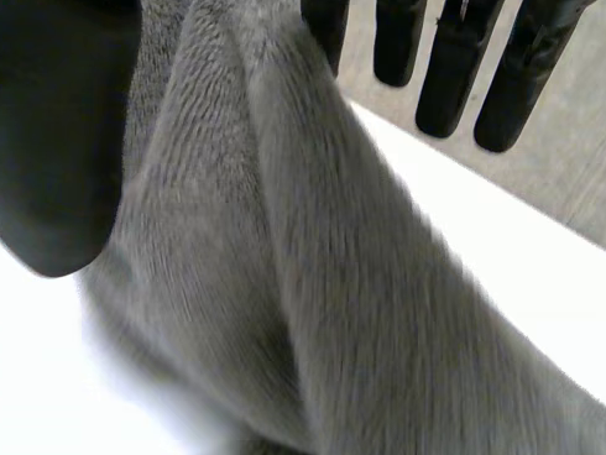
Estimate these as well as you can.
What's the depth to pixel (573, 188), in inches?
25.7
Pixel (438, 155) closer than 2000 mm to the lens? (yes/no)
Yes.
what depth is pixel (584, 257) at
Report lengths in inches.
23.2
